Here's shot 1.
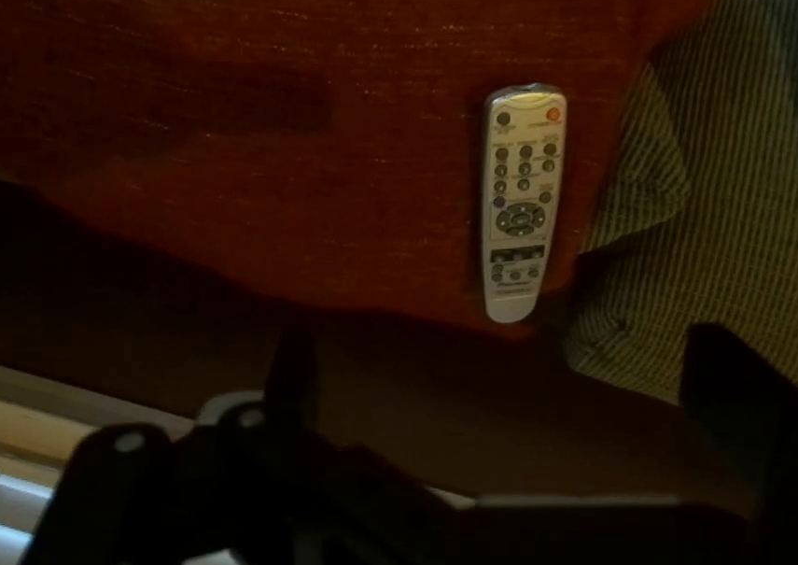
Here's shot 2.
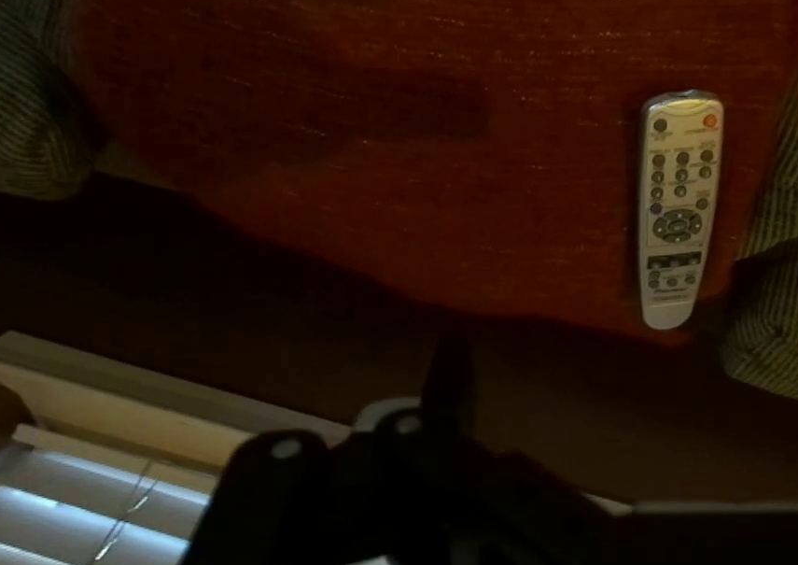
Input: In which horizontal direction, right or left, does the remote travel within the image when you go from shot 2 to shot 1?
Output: left
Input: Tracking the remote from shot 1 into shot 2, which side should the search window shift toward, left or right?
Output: right
